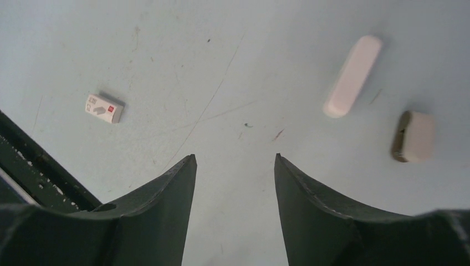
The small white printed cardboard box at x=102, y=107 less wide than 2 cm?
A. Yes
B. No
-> B.
